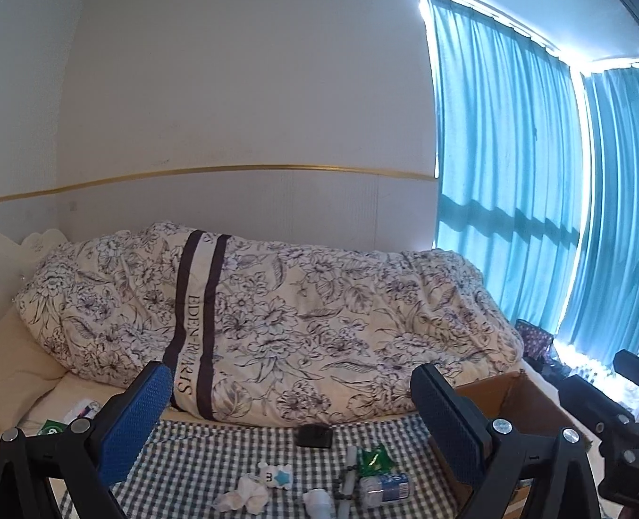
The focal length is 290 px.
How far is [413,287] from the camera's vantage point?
0.874 m

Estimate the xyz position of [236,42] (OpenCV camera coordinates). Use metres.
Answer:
(-0.367, -1.073, 1.091)

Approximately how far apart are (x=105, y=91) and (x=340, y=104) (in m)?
1.235

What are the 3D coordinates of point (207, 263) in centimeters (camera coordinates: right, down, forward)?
(-34.1, 0.8, 84.4)

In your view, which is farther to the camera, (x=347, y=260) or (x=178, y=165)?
(x=178, y=165)

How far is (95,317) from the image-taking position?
2.000 feet

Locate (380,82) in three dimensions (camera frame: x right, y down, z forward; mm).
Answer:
(313, -864, 1212)

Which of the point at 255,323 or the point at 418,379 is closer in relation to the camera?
the point at 418,379

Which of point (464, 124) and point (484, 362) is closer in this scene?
point (484, 362)

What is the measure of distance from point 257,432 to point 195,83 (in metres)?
1.434

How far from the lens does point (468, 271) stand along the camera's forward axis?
3.346ft

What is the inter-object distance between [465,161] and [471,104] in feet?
1.161

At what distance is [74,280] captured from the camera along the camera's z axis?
650 millimetres

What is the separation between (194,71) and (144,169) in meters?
0.549

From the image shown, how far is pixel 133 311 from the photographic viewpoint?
72.7cm

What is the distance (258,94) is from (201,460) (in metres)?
1.380

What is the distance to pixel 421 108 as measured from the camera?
4.148 feet

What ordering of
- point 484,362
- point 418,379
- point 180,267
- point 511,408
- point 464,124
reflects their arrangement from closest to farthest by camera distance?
point 418,379 → point 511,408 → point 484,362 → point 180,267 → point 464,124

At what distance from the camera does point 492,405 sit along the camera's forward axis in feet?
1.705

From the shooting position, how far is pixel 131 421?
68 millimetres

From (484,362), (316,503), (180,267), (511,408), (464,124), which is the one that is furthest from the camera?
(464,124)

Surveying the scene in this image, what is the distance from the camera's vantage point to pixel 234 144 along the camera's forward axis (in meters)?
1.218

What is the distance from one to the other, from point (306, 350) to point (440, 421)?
673mm
